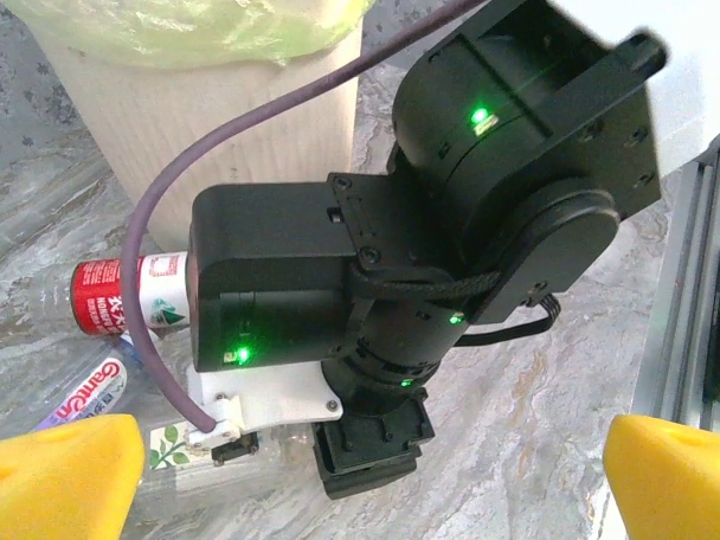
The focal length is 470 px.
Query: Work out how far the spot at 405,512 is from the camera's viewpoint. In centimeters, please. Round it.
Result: Approximately 33 centimeters
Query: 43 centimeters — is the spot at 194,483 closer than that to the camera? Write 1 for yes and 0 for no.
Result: 1
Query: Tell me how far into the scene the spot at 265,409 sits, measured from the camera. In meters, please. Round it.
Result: Approximately 0.23 meters
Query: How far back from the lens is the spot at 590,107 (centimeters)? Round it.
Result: Approximately 12 centimeters
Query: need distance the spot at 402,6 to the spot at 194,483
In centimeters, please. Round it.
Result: Approximately 72 centimeters
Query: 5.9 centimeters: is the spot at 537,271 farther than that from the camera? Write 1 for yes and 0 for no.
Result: 1
